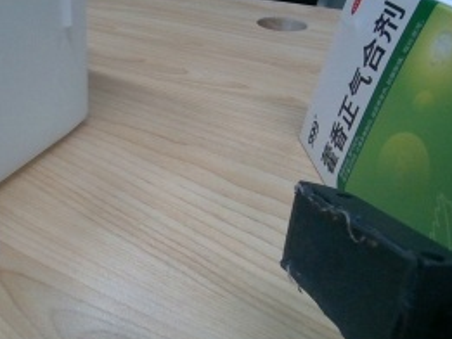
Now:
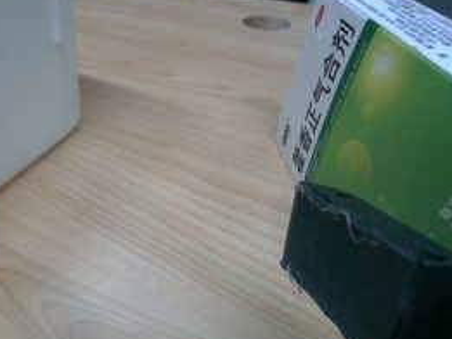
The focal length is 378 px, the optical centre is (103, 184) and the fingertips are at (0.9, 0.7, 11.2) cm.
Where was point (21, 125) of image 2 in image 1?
[27, 115]
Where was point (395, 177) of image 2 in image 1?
out of view
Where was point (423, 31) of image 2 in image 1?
out of view
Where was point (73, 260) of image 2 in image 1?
[84, 262]
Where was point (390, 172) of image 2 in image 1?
out of view
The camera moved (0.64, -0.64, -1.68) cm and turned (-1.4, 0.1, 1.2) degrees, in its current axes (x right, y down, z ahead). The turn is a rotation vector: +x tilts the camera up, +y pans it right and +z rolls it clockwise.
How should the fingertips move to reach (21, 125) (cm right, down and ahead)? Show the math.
In image 1: (27, 115)
Lens distortion: small
With the camera's turn undone = (27, 115) rotated by (1.4, -0.1, -1.2) degrees = (24, 107)
Parallax in y = 107 − 125 = -18 px
Pixels from centre = 107 − 184 = -77 px
Depth = (focal length × move down − pixels from centre × move ahead) / parallax = (378 × (-0.64) − (-77) × (-1.68)) / (-18) = (-241.92 − 129.36) / (-18) = -371.28 / (-18) = 20.6 cm
Right of the camera = (x − centre x) × depth / focal length = (21 − 103) × 20.6 / 378 = -4.5 cm
Down from the camera = (y − centre y) × depth / focal length = (125 − 184) × 20.6 / 378 = -3.2 cm
From the fingertips = (right, down, depth) − fingertips = (-4.5, -3.2, 20.6) − (0.9, 0.7, 11.2) = (-5.4, -3.9, 9.4) cm
Is that point where the fingertips would close? no
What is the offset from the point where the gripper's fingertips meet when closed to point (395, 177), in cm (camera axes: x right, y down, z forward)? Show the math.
In image 1: out of view, so can't triangulate
Depth by eye ≈ 12.9 cm
Right of the camera = (x − centre x) × depth / focal length = (395 − 103) × 12.9 / 378 = 10.0 cm
Down from the camera = (y − centre y) × depth / focal length = (177 − 184) × 12.9 / 378 = -0.2 cm
From the fingertips = (right, down, depth) − fingertips = (10.0, -0.2, 12.9) − (0.9, 0.7, 11.2) = (9.1, -0.9, 1.7) cm
Is that point where the fingertips would close? no
